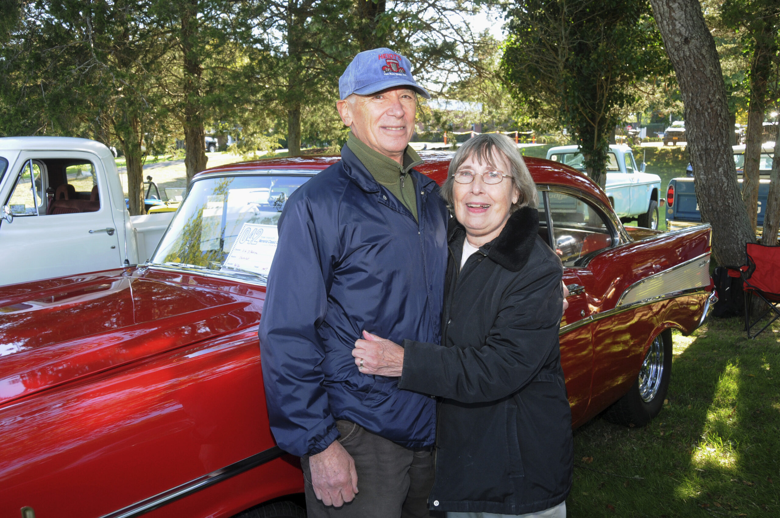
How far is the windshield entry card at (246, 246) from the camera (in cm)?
289.6
